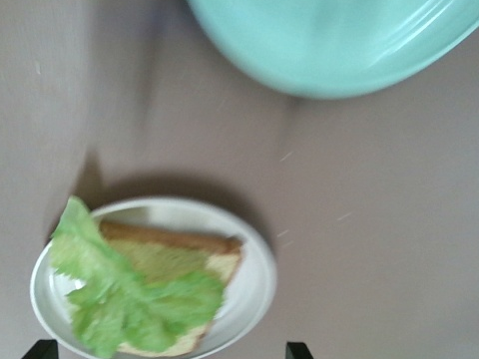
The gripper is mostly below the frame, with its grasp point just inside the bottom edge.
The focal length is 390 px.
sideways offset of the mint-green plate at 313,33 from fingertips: Right: 7.8 cm.
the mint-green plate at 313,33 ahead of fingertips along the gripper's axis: 8.4 cm.
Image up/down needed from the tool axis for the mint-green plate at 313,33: Up.
